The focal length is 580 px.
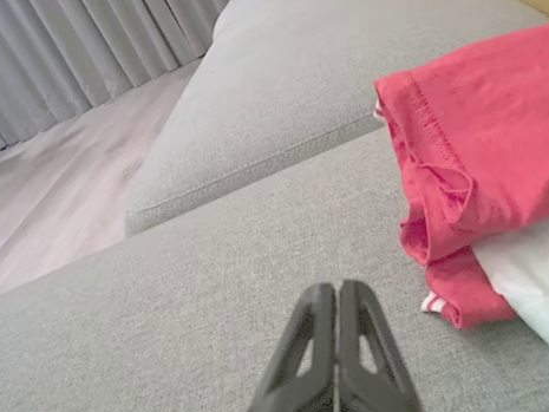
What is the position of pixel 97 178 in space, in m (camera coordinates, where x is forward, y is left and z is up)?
(2.278, 0.662, 0.098)

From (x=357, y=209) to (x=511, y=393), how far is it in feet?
0.531

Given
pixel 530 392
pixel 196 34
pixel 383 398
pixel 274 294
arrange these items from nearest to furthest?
pixel 383 398 → pixel 530 392 → pixel 274 294 → pixel 196 34

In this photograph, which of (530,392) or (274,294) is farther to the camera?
(274,294)

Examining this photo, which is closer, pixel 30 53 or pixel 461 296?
pixel 461 296

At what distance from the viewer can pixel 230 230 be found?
0.383 m

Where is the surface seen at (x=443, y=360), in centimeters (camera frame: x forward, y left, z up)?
(20.5, -6.2, -5.7)

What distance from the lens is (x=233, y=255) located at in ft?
1.135

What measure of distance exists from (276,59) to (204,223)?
470mm

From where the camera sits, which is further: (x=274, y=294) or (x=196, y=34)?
(x=196, y=34)

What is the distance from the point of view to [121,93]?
150.90 inches

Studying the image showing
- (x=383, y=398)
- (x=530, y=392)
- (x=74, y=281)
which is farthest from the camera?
(x=74, y=281)

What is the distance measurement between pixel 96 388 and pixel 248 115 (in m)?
0.461

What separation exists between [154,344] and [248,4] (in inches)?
66.05

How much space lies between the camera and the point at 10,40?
3731mm

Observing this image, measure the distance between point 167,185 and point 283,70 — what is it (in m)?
0.225

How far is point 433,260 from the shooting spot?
226 mm

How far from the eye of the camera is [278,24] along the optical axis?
1083 mm

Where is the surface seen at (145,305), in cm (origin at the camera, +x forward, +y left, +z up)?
(34.0, 7.4, -5.8)

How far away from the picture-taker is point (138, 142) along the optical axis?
249.8 cm

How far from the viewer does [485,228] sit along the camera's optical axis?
0.662 ft

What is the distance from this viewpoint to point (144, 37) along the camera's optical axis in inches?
145.62

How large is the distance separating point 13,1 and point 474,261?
396.4 cm
